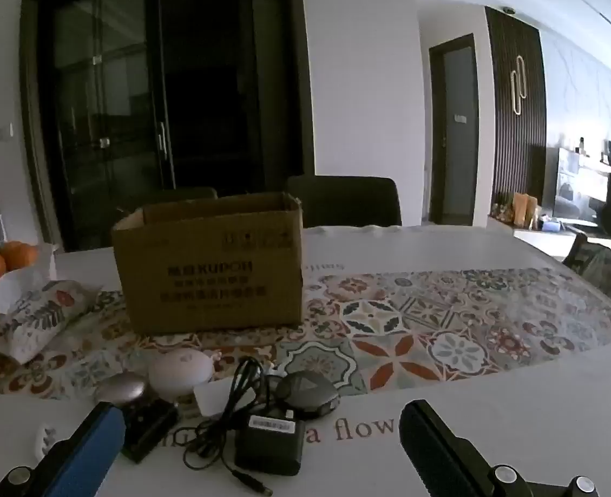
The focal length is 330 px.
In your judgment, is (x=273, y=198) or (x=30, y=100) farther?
(x=30, y=100)

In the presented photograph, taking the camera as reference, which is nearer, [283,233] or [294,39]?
[283,233]

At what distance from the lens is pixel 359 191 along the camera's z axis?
3.366ft

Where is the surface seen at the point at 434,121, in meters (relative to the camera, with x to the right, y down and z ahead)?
(1.469, -1.475, 3.398)

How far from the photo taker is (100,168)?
1.552 metres

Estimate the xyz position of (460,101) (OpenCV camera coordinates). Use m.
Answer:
(1.605, -1.555, 2.940)

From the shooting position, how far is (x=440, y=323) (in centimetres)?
43.1

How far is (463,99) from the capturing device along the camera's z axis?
2867 mm

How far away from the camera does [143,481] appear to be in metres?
0.198

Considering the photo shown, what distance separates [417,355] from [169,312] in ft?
1.016

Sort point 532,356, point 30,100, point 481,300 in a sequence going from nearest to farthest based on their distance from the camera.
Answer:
point 532,356, point 481,300, point 30,100

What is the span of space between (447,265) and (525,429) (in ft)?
1.367

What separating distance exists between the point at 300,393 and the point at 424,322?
0.765ft

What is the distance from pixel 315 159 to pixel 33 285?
4.536ft

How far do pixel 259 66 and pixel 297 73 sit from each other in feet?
0.953

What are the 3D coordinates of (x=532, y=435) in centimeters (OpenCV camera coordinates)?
(23.6, 16.7, 23.8)

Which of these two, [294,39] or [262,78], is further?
[262,78]

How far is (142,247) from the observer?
1.160ft

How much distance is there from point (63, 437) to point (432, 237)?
2.705 ft

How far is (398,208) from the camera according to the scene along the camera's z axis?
102.1 centimetres

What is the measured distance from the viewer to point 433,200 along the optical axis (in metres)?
3.644

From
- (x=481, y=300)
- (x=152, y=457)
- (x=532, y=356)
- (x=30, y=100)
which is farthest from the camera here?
(x=30, y=100)

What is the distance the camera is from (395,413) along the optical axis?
0.282 metres
